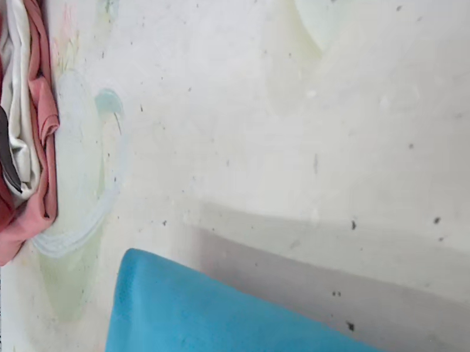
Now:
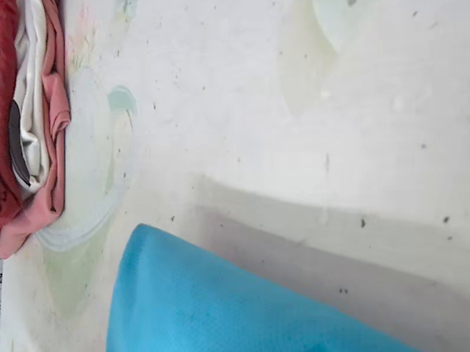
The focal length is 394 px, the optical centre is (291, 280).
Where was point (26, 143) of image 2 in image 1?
[16, 149]
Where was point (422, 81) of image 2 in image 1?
[408, 79]
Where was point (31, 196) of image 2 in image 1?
[24, 203]
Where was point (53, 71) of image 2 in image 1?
[38, 75]
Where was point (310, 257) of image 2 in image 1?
[302, 261]
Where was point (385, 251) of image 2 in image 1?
[376, 253]
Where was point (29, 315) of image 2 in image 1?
[29, 321]
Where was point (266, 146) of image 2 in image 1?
[253, 148]
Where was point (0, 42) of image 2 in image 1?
out of view
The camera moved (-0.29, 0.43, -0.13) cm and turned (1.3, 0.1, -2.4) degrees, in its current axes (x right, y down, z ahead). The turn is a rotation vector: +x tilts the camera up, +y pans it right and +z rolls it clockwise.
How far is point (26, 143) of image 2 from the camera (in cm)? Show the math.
In image 1: (16, 149)
Lens distortion: small, but non-square pixels can throw off triangulation
Depth by eye ≈ 34.1 cm
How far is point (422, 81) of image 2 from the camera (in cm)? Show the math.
In image 1: (408, 79)
Lens distortion: small, but non-square pixels can throw off triangulation
Depth by eye ≈ 10.7 cm
